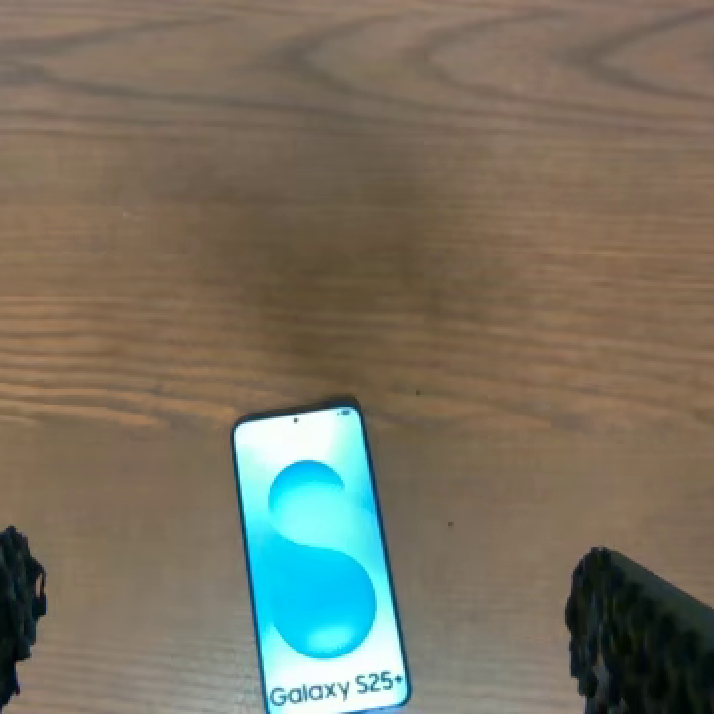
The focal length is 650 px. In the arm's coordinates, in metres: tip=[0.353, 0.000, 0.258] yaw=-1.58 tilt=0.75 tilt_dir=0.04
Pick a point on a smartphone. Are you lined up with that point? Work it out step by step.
Smartphone: pixel (322, 588)
Spot straight below the gripper: (320, 562)
Error right in the picture ~ 0.001 m
Error up in the picture ~ -0.013 m
Picture right, in the arm's axes = (cos(yaw), sin(yaw)) = (cos(-1.58), sin(-1.58)) = (-0.009, -1.000)
Picture up, in the arm's axes = (-sin(yaw), cos(yaw)) = (1.000, -0.009)
Move = error right * picture right + error up * picture up = 0.001 * (-0.009, -1.000) + (-0.013) * (1.000, -0.009) = (-0.013, -0.001) m
Target = tip + move = (0.353, 0.000) + (-0.013, -0.001) = (0.340, -0.001) m
Length of the move = sqrt((-0.013)**2 + (-0.001)**2) = 0.013 m
Lined up (within 0.02 m)? 0.013 < 0.02, so yes
